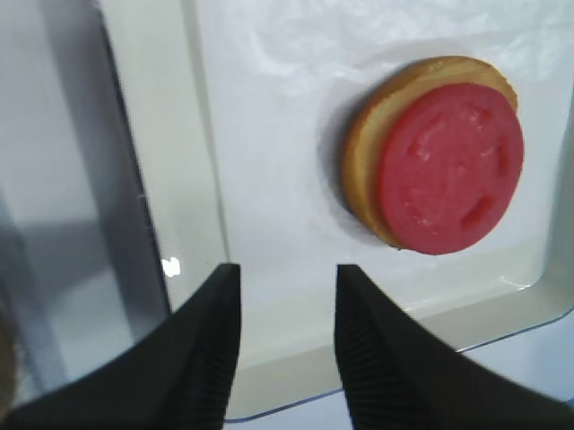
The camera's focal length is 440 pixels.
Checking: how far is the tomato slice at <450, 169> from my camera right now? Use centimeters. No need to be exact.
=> 21 cm
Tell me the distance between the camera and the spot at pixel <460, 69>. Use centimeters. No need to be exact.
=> 20 cm
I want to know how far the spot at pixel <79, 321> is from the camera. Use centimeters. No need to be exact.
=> 21 cm
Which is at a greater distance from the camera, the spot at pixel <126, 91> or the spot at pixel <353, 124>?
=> The spot at pixel <353, 124>
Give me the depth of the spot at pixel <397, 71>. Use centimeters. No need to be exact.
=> 21 cm
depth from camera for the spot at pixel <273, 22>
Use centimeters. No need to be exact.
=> 18 cm
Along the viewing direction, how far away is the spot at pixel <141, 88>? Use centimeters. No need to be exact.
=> 17 cm
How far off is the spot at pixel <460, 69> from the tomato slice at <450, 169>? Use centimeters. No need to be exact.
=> 5 cm
